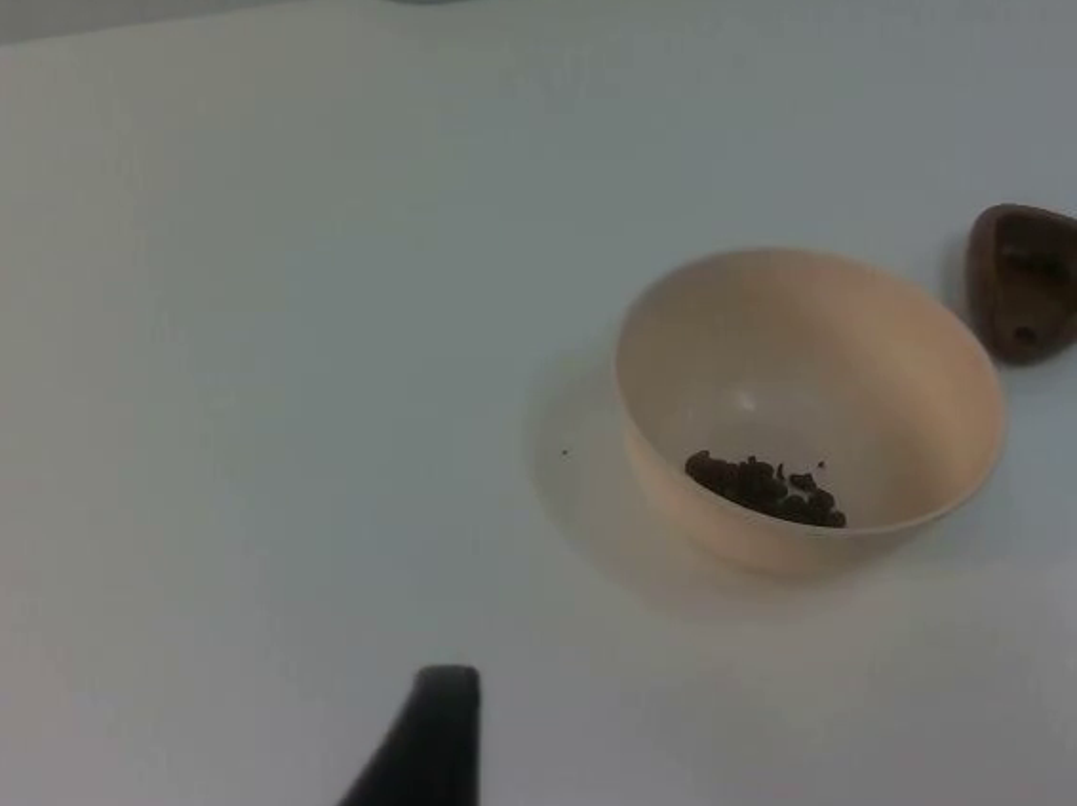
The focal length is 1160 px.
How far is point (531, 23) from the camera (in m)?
0.730
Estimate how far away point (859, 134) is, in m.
0.663
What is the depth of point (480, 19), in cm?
73.0
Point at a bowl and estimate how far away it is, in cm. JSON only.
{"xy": [803, 360], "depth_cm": 51.2}
